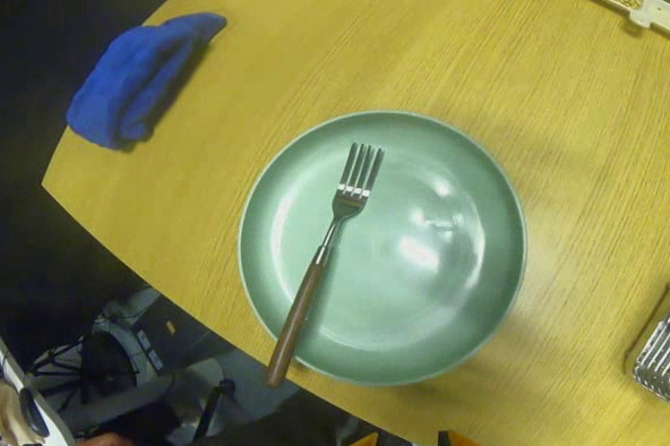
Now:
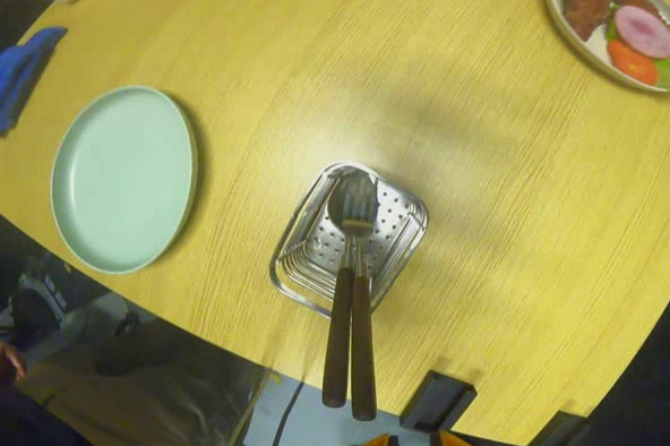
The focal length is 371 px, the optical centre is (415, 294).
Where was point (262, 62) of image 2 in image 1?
[583, 123]
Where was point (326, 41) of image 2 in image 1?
[645, 116]
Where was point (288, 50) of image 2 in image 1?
[609, 116]
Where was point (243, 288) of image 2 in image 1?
[558, 400]
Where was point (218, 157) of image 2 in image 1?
[544, 233]
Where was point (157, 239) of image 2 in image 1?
[449, 332]
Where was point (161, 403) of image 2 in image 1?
out of view
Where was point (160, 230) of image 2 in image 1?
[453, 320]
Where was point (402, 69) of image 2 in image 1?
out of view
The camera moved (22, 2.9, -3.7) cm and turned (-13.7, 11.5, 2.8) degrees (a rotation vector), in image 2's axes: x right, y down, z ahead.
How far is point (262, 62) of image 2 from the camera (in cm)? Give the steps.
Match in image 1: (583, 123)
Lens distortion: too large to triangulate
Estimated depth ≈ 25.7 cm
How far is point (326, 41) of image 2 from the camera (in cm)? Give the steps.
Match in image 1: (645, 116)
Lens distortion: too large to triangulate
Estimated depth ≈ 25.5 cm
